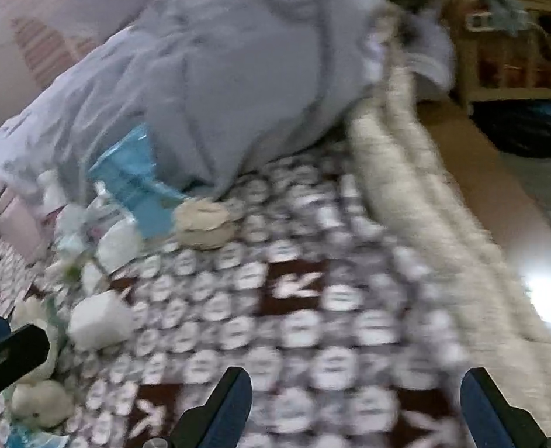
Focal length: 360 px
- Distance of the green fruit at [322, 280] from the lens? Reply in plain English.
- I can't see the green fruit here.
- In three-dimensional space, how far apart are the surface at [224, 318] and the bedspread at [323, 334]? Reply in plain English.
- Around 8.3 cm, point to point.
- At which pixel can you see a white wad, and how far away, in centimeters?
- [99, 319], 27.3 cm
